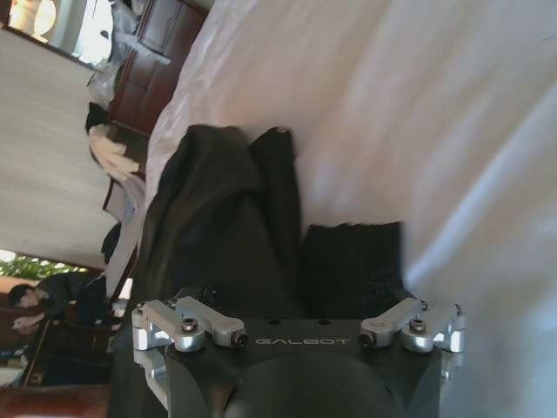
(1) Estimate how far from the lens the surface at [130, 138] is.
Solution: 3013 millimetres
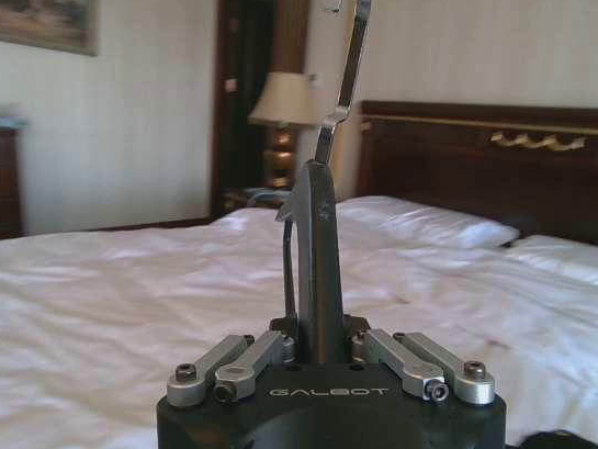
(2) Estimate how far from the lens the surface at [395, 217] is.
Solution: 2016 millimetres
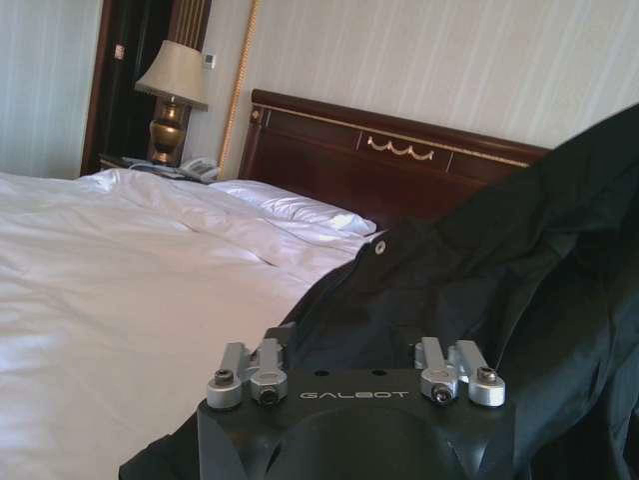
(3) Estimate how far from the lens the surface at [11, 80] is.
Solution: 2805 millimetres
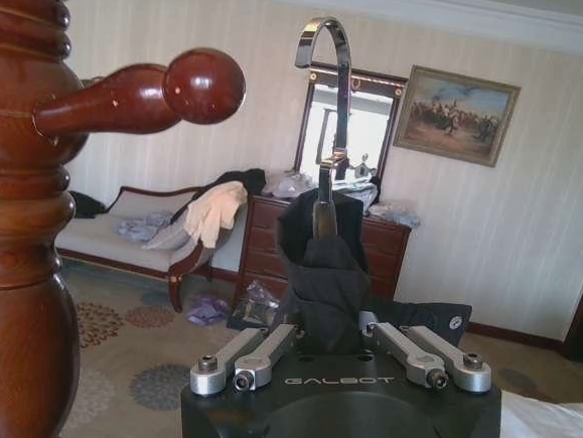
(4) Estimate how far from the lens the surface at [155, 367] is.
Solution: 2189 millimetres
